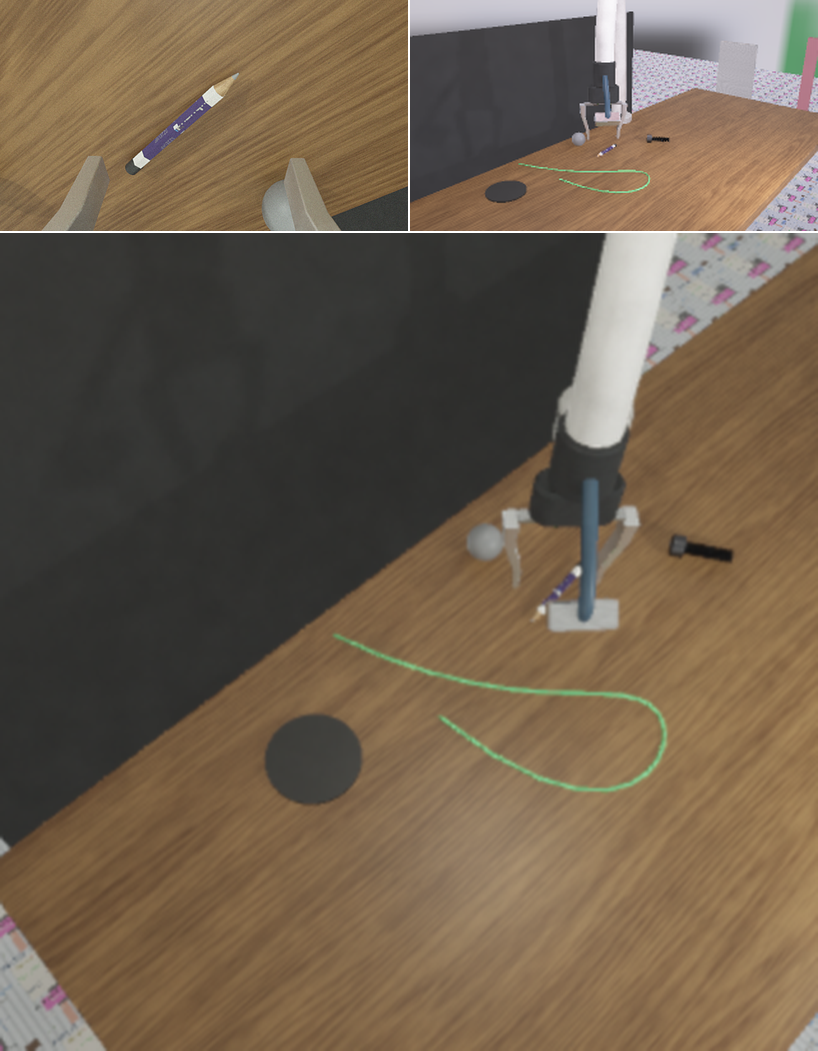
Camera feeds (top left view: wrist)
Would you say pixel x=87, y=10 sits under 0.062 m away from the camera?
No
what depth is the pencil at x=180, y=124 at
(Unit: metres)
0.163 m
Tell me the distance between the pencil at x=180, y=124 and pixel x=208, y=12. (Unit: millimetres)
62 mm
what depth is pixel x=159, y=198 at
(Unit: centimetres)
21.9 cm
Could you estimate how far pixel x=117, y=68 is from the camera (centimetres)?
15.0 cm
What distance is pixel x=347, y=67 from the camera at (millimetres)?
151 mm
